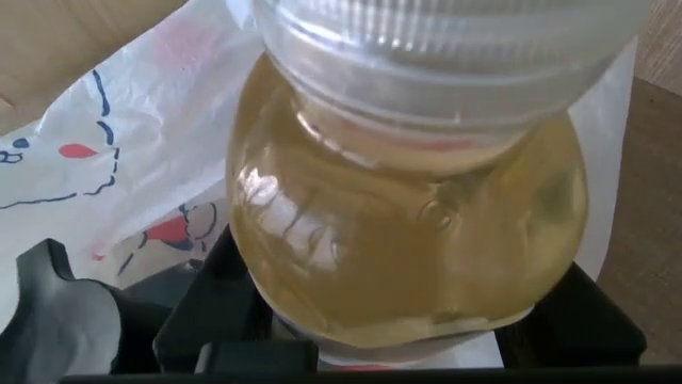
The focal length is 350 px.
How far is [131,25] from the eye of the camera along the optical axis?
38.5 centimetres

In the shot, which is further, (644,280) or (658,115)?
(658,115)

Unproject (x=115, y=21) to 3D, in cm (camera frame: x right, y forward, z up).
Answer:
(-24.3, 37.6, 18.4)

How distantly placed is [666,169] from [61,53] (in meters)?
0.531

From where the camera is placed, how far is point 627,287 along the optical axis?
164 millimetres

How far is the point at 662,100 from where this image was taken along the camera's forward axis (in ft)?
0.719

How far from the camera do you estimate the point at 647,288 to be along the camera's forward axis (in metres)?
0.162

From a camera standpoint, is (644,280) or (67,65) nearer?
(644,280)

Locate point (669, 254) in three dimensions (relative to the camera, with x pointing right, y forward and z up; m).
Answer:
(0.162, 0.169, -0.031)

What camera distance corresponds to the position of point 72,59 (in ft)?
1.242

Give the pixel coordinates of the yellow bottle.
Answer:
[405,213]

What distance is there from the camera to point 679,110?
0.704 feet

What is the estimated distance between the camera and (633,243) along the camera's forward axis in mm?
175

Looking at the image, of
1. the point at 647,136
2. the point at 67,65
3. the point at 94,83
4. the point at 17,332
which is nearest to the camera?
the point at 17,332

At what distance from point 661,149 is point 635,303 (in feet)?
0.334

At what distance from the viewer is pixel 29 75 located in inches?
14.53

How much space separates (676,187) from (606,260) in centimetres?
6.3

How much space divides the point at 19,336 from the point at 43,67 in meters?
0.423
